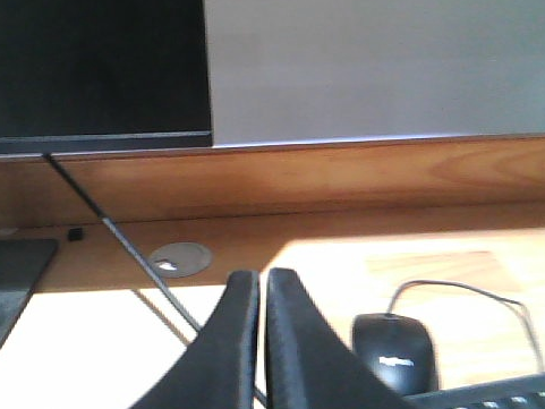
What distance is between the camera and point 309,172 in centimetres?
62.5

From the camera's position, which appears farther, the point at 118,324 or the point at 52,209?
the point at 52,209

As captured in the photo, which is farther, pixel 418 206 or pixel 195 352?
pixel 418 206

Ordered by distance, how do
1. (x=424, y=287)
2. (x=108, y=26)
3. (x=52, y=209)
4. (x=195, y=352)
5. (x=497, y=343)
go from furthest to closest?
(x=52, y=209)
(x=424, y=287)
(x=497, y=343)
(x=108, y=26)
(x=195, y=352)

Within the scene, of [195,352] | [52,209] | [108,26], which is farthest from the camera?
[52,209]

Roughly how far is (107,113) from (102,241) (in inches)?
8.53

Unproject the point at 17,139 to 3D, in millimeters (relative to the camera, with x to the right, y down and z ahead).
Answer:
(-195, -50, 426)

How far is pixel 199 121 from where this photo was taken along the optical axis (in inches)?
16.82

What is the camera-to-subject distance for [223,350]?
0.09 meters

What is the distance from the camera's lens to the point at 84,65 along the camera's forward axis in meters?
0.41

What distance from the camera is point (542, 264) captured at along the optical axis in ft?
1.79

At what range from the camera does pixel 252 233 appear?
0.61 metres

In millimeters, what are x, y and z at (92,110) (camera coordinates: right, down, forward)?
(-136, -71, 419)

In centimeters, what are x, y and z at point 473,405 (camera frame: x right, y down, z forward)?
(12.1, 12.0, 35.0)

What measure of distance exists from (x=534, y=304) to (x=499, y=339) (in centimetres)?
6.4

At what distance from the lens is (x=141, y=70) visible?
0.41m

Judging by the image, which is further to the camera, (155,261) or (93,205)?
(155,261)

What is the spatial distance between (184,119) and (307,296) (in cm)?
34.0

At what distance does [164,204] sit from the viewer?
24.69 inches

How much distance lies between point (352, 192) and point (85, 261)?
29.8cm

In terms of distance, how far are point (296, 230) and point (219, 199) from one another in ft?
0.31

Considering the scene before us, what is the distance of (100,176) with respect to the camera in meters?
0.60

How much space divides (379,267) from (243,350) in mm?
472
